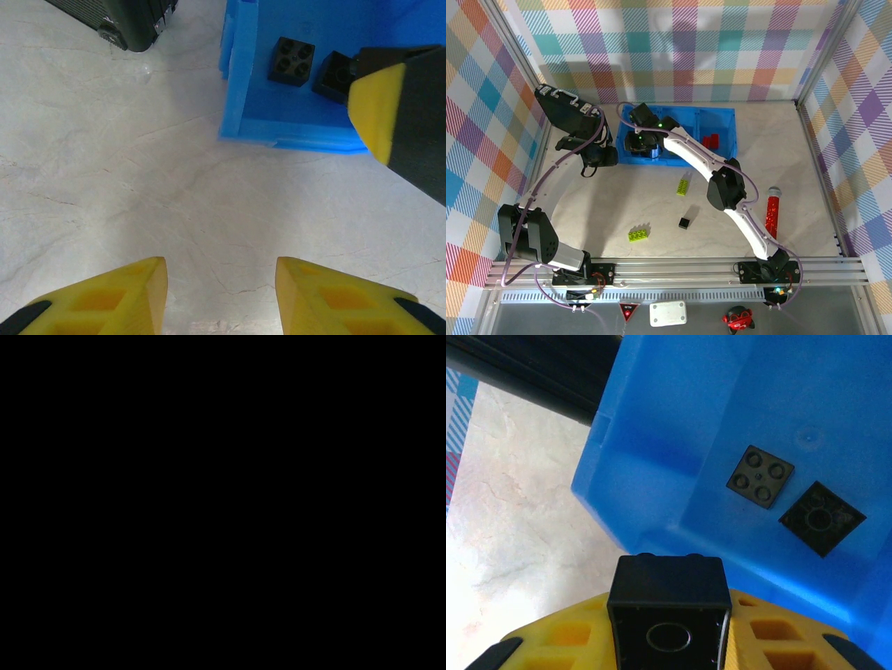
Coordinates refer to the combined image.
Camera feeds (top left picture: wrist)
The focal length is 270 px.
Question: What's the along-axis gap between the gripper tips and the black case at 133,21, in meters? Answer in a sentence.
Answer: Along the tool axis, the black case at 133,21 sits beyond the tool tip by 0.137 m.

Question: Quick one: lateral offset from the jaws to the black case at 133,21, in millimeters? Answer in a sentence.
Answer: Seen from the wrist camera, the black case at 133,21 is offset from the fingertips by 57 mm to the left.

